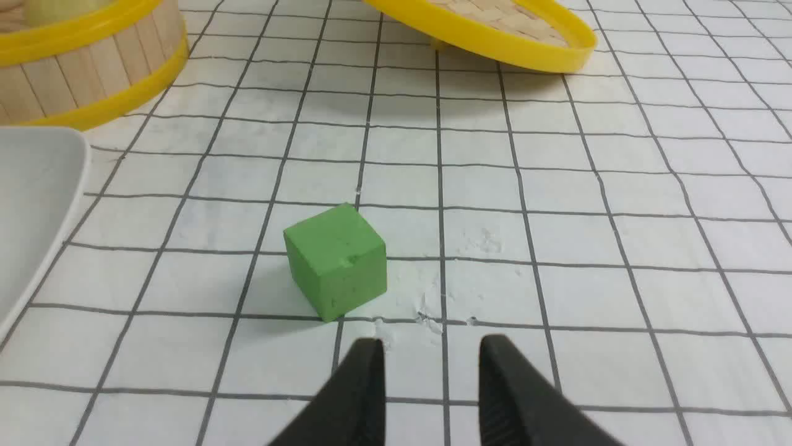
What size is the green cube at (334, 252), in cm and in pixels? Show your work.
Physical size ≈ 4.7 cm
Edges: (315, 216), (361, 304)
Size in pixels = √((361 - 315)² + (304 - 216)²) = 99 px
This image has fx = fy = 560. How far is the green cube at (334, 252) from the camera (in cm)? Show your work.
Depth = focal length × physical size / size in pixels = 560 × 4.7 / 99 = 26.6 cm
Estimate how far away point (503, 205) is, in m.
0.325
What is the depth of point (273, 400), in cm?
23.3
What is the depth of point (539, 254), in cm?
29.6
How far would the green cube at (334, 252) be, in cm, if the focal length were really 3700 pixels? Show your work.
Depth = focal length × physical size / size in pixels = 3700 × 4.7 / 99 = 175.7 cm
